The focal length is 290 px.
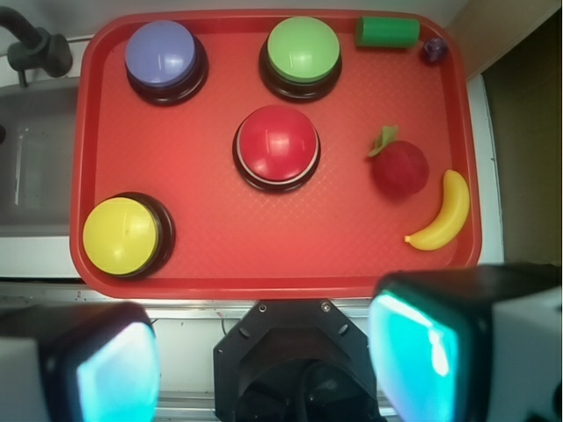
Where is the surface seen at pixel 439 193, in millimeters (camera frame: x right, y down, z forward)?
(180, -22, 297)

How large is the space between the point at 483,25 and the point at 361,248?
26.0cm

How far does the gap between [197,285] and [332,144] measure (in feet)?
0.642

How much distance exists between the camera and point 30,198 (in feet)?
0.975

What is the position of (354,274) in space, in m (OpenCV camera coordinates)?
(0.088, 0.060, 0.290)

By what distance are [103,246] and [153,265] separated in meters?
0.047

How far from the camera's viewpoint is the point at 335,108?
30.4 centimetres

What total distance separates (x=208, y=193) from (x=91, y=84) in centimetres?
17.4

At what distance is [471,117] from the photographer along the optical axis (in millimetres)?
312

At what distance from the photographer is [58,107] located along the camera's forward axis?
0.304m

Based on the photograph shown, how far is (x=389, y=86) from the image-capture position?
30.7 centimetres

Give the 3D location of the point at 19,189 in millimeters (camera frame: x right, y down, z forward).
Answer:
(-272, -28, 298)

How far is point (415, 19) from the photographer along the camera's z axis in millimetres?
290

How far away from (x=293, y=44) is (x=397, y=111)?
0.425 feet

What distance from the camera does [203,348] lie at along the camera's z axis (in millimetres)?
279

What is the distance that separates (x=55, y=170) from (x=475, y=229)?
442 millimetres

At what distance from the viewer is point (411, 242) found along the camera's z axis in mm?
286

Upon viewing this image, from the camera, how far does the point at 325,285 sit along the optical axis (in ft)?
0.909
